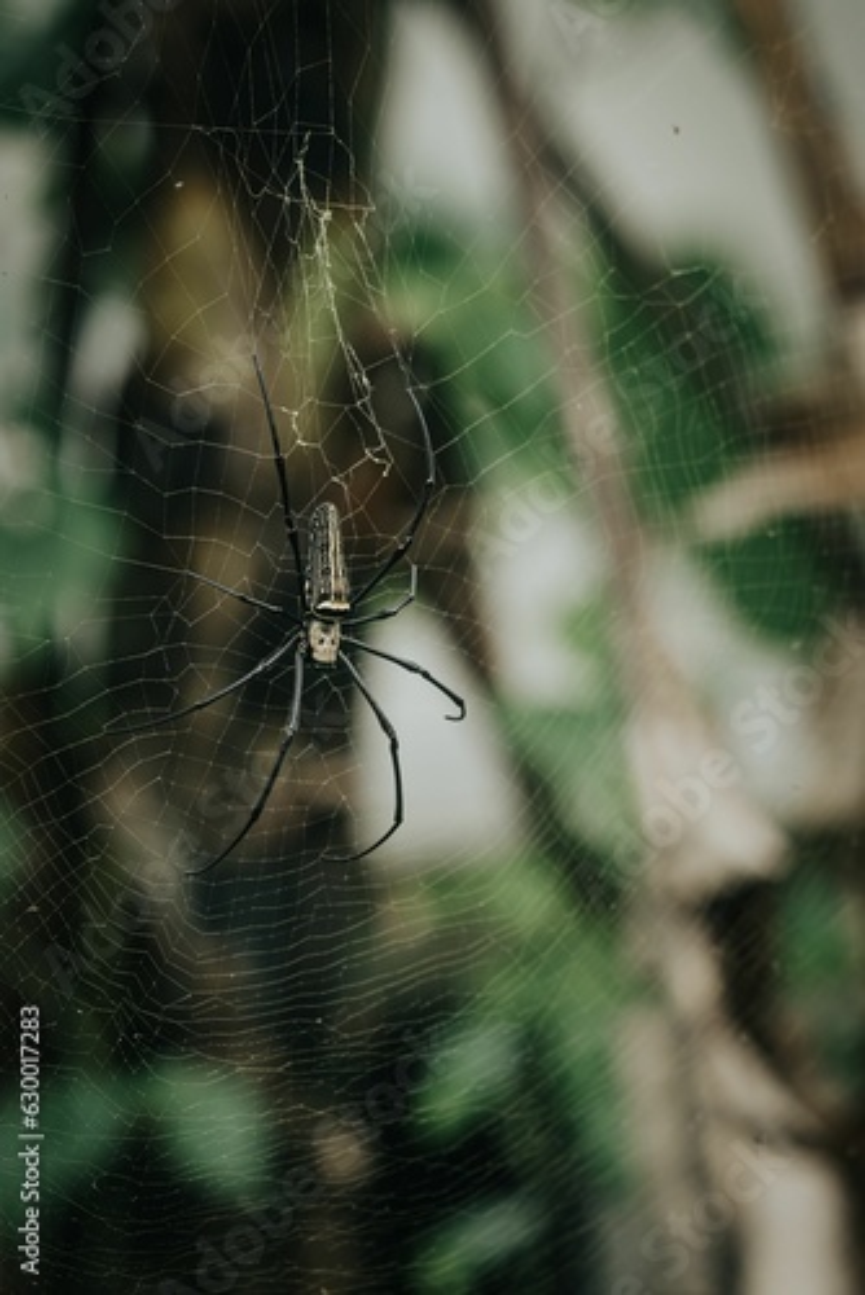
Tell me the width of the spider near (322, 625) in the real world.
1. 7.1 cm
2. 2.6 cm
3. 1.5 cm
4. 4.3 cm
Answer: 1. 7.1 cm
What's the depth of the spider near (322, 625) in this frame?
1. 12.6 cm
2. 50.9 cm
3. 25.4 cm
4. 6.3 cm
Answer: 2. 50.9 cm
